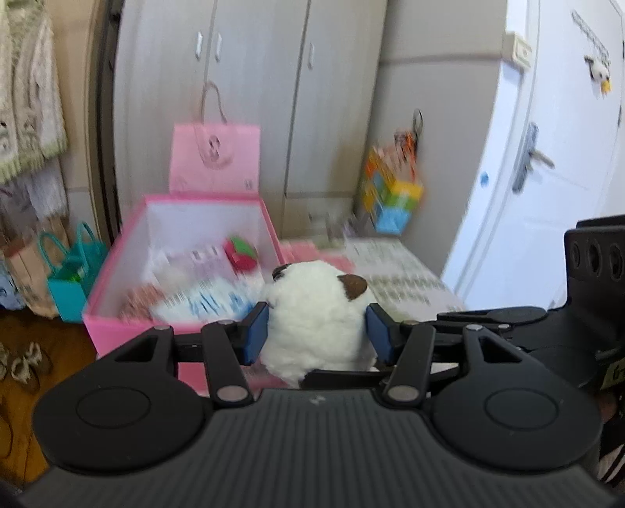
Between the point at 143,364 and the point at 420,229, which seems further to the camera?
the point at 420,229

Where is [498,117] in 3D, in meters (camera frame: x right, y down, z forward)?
(0.478, -0.323, 0.602)

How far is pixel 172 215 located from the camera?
0.44 metres

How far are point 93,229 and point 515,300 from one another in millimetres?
1873

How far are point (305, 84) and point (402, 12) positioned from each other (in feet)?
1.79

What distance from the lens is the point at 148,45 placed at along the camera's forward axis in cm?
71.9

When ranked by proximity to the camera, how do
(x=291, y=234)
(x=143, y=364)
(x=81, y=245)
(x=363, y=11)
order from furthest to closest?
(x=291, y=234), (x=363, y=11), (x=81, y=245), (x=143, y=364)

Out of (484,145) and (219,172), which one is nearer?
(484,145)

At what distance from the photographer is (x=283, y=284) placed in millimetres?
151

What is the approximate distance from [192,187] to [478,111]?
2.987ft

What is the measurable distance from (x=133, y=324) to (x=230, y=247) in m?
0.26

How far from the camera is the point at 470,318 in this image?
189 millimetres

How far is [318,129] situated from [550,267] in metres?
1.18

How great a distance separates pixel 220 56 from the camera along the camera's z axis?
2.783 feet

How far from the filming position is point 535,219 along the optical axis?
0.81 meters

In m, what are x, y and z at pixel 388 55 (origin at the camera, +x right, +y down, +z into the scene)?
(0.316, -0.802, 1.049)

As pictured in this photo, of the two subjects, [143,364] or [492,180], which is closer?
[143,364]

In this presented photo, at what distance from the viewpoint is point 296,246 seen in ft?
1.87

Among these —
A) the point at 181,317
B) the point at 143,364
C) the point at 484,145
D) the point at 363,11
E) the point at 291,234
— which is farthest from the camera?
the point at 291,234

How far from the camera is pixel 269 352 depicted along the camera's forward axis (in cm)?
14.0

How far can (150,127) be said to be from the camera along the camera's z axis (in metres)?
0.88

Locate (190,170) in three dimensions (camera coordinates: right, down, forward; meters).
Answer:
(-0.424, -0.239, 0.899)

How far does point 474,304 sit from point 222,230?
0.90 meters
